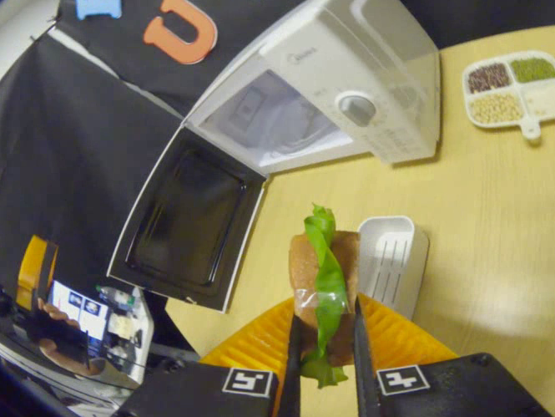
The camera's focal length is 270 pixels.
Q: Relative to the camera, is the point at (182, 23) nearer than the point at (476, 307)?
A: no
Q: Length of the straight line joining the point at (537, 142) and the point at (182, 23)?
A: approximately 85.0 cm
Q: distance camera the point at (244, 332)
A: approximately 10.9 cm
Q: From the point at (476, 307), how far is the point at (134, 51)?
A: approximately 108.9 cm
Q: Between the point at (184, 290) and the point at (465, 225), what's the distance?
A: approximately 49.2 cm
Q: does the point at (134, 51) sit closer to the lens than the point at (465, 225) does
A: no
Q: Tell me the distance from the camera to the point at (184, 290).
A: approximately 49.0 cm
